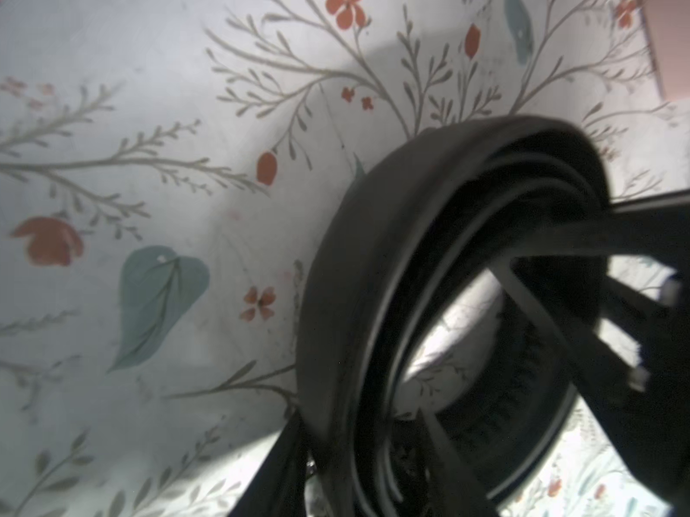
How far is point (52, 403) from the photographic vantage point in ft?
0.252

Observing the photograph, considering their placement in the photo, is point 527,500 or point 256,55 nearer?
point 256,55

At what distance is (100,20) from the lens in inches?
2.66

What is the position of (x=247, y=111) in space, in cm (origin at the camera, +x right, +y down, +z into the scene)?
(-2.6, -3.8, 8.0)

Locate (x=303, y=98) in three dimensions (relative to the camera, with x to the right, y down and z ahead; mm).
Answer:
(-12, -44, 85)

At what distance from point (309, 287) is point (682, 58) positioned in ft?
0.669

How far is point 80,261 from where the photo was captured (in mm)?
74

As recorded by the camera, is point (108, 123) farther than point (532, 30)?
No

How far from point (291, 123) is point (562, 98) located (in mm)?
118

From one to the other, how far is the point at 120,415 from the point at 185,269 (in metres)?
0.041

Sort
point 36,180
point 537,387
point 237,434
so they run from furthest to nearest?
point 537,387, point 237,434, point 36,180

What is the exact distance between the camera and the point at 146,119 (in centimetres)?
7.3

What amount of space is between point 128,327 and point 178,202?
34mm

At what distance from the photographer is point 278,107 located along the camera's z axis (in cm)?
8.3

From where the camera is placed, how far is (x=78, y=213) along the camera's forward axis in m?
0.072

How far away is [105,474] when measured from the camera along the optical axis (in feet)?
0.274

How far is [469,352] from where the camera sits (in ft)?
0.412

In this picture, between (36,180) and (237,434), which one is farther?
(237,434)

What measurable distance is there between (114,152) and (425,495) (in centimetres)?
12.2

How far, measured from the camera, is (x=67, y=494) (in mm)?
81

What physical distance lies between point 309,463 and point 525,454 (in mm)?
89

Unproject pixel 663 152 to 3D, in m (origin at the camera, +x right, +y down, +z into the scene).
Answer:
(0.180, -0.056, 0.154)

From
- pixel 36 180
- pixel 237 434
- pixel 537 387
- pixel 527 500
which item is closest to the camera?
pixel 36 180
